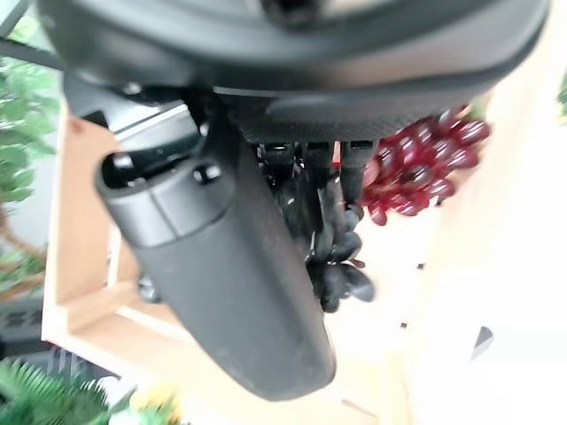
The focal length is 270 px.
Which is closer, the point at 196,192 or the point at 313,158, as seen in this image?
the point at 196,192

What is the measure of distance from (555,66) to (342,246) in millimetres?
157

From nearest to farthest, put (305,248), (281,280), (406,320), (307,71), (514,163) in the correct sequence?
1. (307,71)
2. (281,280)
3. (305,248)
4. (514,163)
5. (406,320)

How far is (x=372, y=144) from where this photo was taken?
0.114 m

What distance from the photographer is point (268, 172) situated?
11.9 cm

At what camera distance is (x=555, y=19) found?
15.0 cm

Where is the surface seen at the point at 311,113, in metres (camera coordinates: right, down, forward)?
(0.007, -0.024, 0.062)

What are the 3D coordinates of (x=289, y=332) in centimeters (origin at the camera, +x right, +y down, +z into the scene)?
(0.2, 3.1, 7.2)

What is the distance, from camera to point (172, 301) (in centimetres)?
6.2

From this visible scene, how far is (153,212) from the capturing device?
0.050 meters

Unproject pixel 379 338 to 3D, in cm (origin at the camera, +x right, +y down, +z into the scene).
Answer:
(10.1, 12.4, 27.7)

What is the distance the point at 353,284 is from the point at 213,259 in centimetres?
10.3

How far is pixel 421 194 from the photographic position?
20.7 centimetres

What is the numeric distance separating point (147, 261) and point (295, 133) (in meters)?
0.050

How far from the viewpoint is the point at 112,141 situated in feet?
0.695

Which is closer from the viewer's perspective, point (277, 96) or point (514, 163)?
point (277, 96)

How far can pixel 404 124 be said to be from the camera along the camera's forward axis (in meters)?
0.072

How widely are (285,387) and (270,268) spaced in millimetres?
43

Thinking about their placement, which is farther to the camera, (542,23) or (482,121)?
(482,121)

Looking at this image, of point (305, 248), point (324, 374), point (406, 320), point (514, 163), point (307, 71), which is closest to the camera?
point (307, 71)

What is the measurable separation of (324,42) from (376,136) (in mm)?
46

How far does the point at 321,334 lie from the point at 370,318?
0.216m

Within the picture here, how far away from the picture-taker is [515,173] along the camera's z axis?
0.168 m
